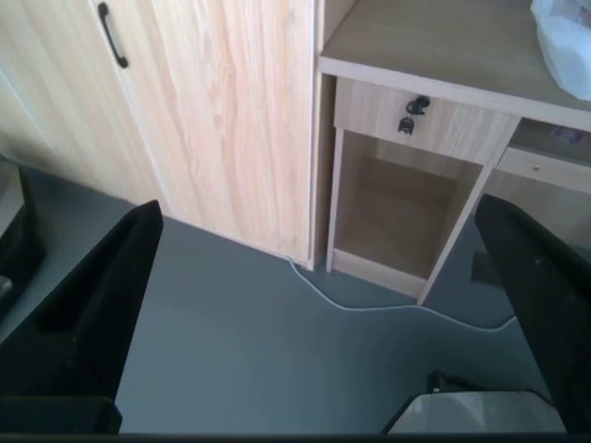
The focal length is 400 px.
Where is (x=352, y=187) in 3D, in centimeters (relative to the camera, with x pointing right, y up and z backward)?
(13.9, 8.3, -101.2)

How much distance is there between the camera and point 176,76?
0.759 meters

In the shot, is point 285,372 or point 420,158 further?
point 420,158

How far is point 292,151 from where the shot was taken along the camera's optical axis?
2.604ft

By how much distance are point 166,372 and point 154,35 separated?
0.733 metres

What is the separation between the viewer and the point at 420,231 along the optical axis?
1.069m

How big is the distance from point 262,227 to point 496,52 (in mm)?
605

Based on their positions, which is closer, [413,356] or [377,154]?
[413,356]

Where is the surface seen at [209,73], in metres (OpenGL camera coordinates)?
(-0.155, 0.266, -0.725)

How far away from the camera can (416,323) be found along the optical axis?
103.6 centimetres

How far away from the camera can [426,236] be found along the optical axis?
106.1 centimetres

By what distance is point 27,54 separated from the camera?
878mm

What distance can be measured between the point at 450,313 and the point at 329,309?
12.08 inches

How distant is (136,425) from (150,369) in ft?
0.404

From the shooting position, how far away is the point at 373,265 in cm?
102.8

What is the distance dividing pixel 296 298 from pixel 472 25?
0.717 metres

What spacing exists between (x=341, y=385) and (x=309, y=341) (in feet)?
0.418

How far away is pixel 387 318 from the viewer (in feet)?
3.425

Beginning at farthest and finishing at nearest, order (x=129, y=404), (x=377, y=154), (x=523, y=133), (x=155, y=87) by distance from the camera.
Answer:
(x=377, y=154), (x=129, y=404), (x=155, y=87), (x=523, y=133)

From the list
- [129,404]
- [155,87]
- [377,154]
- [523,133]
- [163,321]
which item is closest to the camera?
[523,133]

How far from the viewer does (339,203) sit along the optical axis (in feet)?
3.009

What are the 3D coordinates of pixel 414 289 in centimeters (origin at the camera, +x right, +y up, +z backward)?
(29.7, -17.2, -103.8)

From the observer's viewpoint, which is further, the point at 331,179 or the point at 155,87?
the point at 331,179
